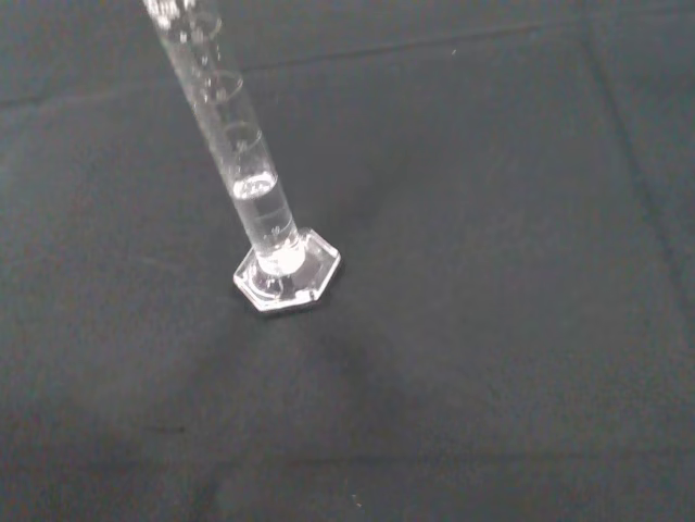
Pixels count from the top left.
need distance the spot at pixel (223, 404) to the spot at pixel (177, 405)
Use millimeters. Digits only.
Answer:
24
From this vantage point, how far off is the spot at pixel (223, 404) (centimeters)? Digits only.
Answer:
33.3
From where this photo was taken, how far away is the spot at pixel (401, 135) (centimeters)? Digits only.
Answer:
45.5
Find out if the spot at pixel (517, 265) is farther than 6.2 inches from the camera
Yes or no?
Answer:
Yes.
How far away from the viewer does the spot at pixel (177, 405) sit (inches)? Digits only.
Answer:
13.3
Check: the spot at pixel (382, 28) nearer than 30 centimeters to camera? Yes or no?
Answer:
No.
